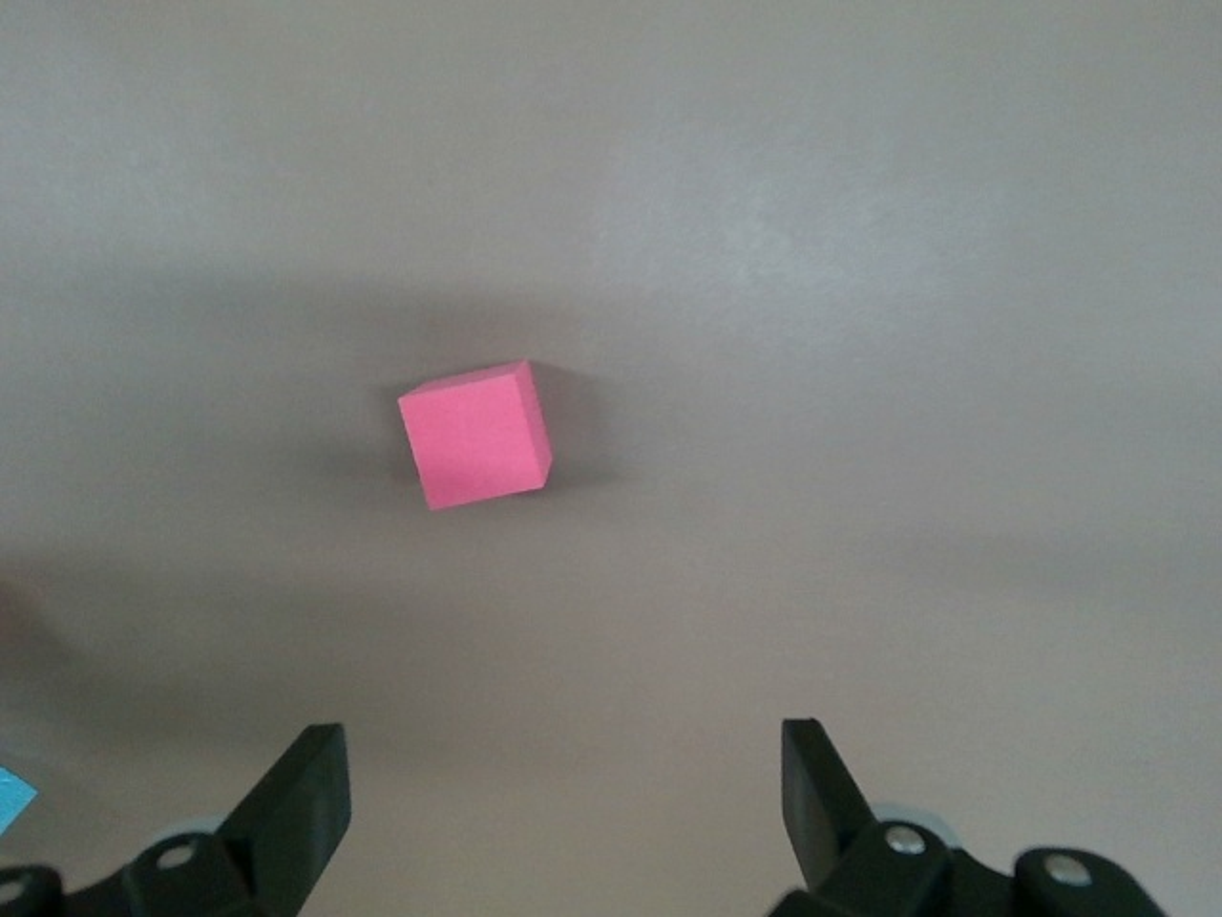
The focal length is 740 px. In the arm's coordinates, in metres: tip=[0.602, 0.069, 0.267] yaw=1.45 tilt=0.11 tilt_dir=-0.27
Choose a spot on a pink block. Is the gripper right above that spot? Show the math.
Pink block: at (478, 434)
Where the gripper would land: (599, 457)
Gap right in the picture ~ -0.056 m
Gap up in the picture ~ 0.027 m
Picture right, in the arm's axes = (cos(yaw), sin(yaw)) = (cos(1.45), sin(1.45)) = (0.121, 0.993)
Picture up, in the arm's axes = (-sin(yaw), cos(yaw)) = (-0.993, 0.121)
Move = gap right * picture right + gap up * picture up = -0.056 * (0.121, 0.993) + 0.027 * (-0.993, 0.121) = (-0.034, -0.052) m
Goal = tip + move = (0.602, 0.069) + (-0.034, -0.052) = (0.568, 0.017) m
Length of the move = sqrt((-0.034)**2 + (-0.052)**2) = 0.062 m
Lined up (within 0.02 m)? 0.062 >= 0.02, so no
